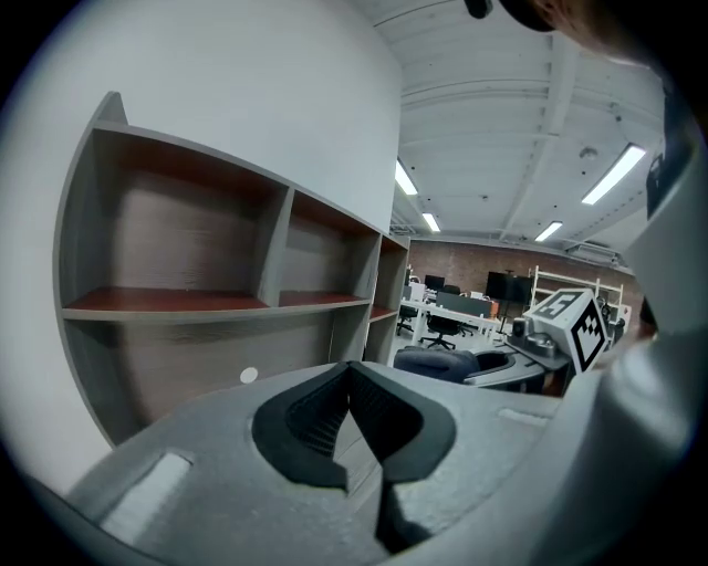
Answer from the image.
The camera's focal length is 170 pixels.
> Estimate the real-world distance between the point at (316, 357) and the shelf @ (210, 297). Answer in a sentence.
It comes to 16.6 in.
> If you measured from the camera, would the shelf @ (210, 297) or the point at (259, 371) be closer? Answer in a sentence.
Pretty sure it's the shelf @ (210, 297).
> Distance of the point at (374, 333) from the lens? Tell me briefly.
Roughly 30.6 in.
